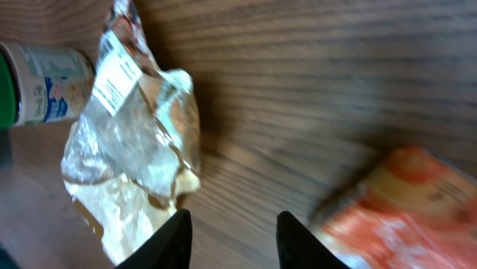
Operator: To line the hand up with the jar at (47, 77), how far left or right, and how far up or down? A rough figure will do.
Robot: Left 153 mm, then up 32 mm.
Operator: How far ahead of your fingertips is the jar at (47, 77), counting only the way the gripper faces? A rough figure will do.
Robot: Approximately 122 mm.
